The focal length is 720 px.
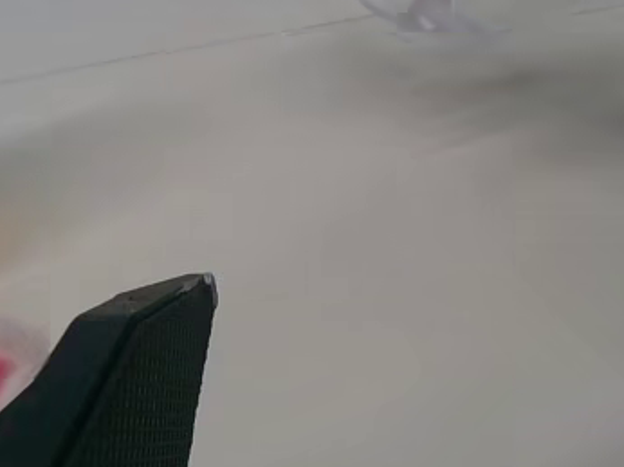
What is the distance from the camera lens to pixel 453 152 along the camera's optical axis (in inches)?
11.78

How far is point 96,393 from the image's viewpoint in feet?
0.22

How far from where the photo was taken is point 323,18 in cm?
39.0

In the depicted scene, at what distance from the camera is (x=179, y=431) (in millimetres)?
88

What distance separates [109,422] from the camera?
69mm

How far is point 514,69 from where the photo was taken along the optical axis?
1.161ft

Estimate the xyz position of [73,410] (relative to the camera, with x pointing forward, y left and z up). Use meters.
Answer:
(0.066, 0.021, -0.016)

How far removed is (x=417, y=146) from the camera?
301 millimetres

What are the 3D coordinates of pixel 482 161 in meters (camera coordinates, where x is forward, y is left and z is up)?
(0.295, -0.072, 0.031)

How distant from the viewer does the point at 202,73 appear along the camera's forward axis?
0.34 meters

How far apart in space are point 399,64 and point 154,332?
0.30 meters

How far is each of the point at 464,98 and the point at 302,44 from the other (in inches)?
3.58

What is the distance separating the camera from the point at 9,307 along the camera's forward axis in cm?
23.5

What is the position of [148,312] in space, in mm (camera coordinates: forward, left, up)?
(82, 18, -9)
